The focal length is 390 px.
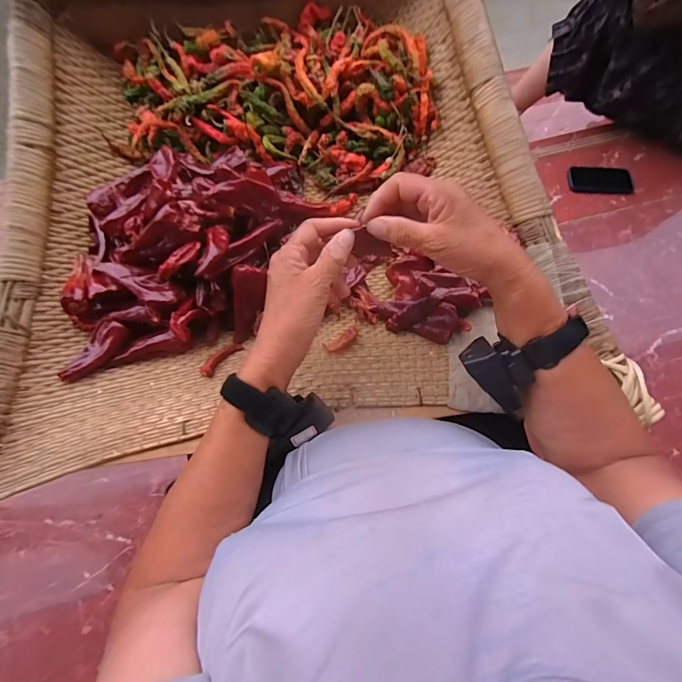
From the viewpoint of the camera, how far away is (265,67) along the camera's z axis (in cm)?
48.6

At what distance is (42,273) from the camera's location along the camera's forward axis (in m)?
0.43

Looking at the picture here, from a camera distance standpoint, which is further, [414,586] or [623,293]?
[623,293]

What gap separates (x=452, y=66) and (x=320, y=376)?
430mm

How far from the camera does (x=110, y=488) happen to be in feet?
2.66

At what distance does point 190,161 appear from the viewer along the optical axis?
0.49 m

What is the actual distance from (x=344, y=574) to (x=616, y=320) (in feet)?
3.21

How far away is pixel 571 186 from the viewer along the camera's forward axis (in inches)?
41.61

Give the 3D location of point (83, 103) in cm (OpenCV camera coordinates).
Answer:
(-33.3, -30.8, 50.3)

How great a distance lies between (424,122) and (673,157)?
1005 mm

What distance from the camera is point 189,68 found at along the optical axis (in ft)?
1.68

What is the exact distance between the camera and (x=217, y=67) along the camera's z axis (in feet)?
1.66

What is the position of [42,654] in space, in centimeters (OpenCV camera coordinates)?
(-53.5, 56.2, 69.6)

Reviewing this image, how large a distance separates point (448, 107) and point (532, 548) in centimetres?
50.7

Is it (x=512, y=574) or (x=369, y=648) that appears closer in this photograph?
(x=369, y=648)

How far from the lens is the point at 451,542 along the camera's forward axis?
0.735 ft

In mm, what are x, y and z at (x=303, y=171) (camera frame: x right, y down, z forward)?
(-51, -230, 527)

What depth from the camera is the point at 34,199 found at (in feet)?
1.44

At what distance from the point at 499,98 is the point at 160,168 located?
410 millimetres

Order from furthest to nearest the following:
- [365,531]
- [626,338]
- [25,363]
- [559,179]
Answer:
[559,179] > [626,338] > [25,363] > [365,531]

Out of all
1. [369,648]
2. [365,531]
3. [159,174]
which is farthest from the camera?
[159,174]

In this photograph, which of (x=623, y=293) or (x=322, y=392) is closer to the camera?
(x=322, y=392)

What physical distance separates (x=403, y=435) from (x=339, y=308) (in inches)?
7.07
